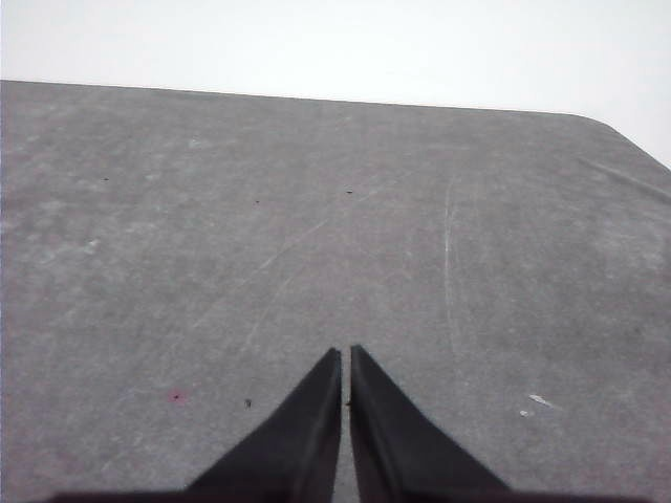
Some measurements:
Question: Can you estimate how far the spot at 265,161 is from the spot at 423,45 (inches)? Leave out the unit.
Answer: 11.9

Question: Please compute the straight-line distance between the spot at 383,443 and the spot at 359,182. Measure in inches. Leave out the unit.
Answer: 15.8

Question: Find the distance between the spot at 383,443 and the camera. Measure in inches. Leave out the unit.
Answer: 3.1

Question: What's the distance to the spot at 423,45 from the camera position (inches)? Leave out the unit.
Answer: 25.3

Question: Need to know the nearer one: the spot at 40,237 or the spot at 511,191.
Answer: spot at 40,237

